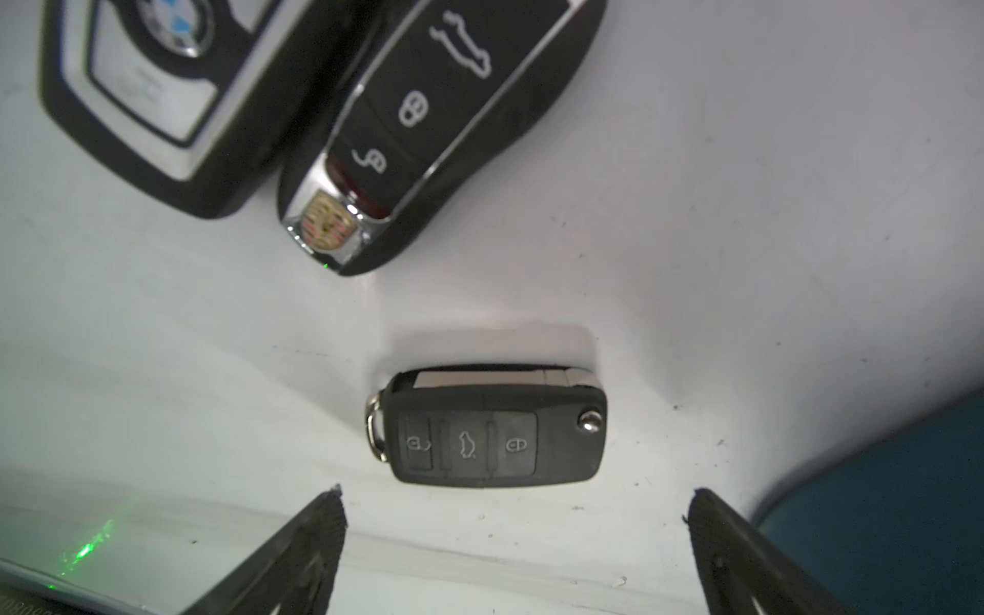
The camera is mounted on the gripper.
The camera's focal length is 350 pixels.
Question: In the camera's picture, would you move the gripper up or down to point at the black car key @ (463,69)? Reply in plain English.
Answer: It's up.

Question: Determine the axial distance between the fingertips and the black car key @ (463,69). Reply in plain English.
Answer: Still 6 millimeters.

